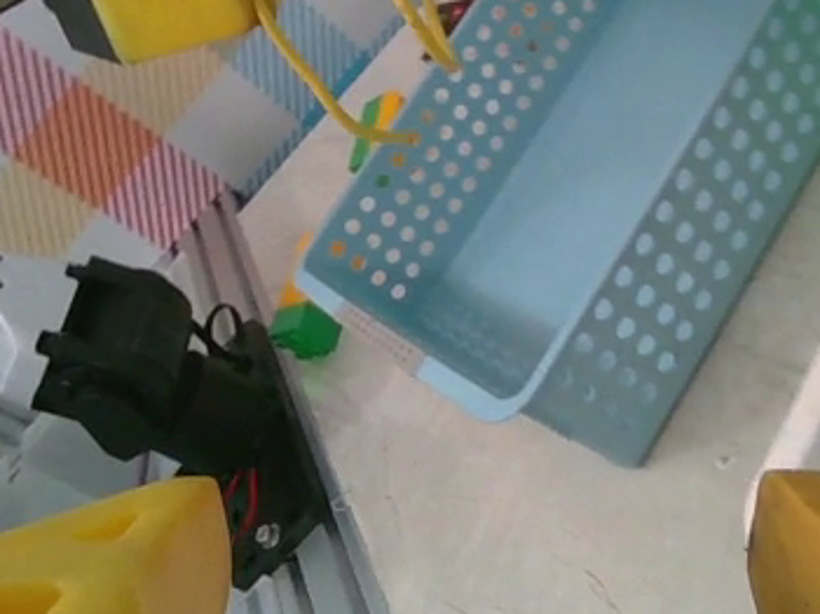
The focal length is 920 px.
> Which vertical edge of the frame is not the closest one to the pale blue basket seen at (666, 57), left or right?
Left.
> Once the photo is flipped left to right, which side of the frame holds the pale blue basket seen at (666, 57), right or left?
Left.
